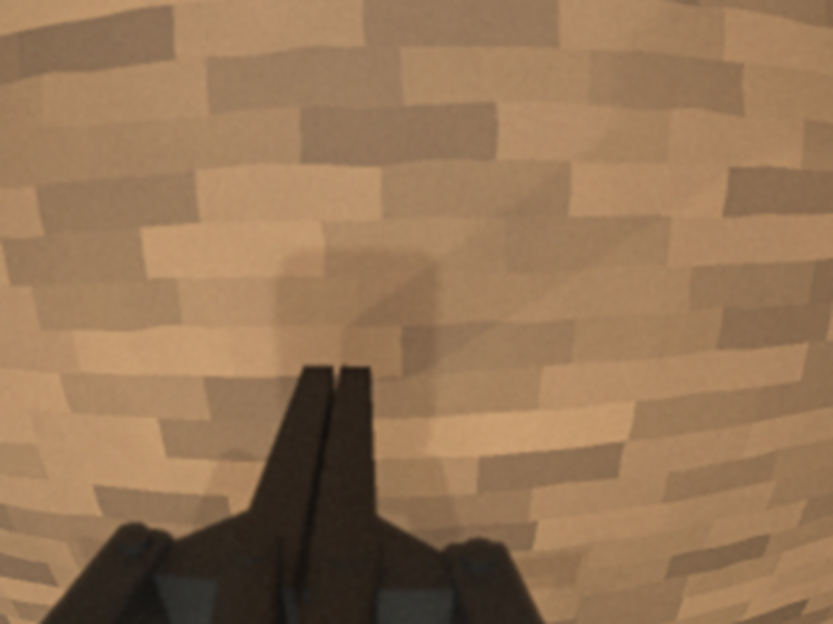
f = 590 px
The off-center distance of the point at (13, 94) from the gripper centerline is 6.8cm left.
Relative to the end effector, the point at (473, 340) falls on the right.
The forward offset of the point at (13, 94) from the gripper's fingertips along the gripper's pointing direction is 0.5cm.
The fingertips would come level with the point at (473, 340) after a forward move of 0.6cm.
Seen from the wrist camera, the point at (473, 340) sits off the gripper axis vertically, at 0.8cm up.
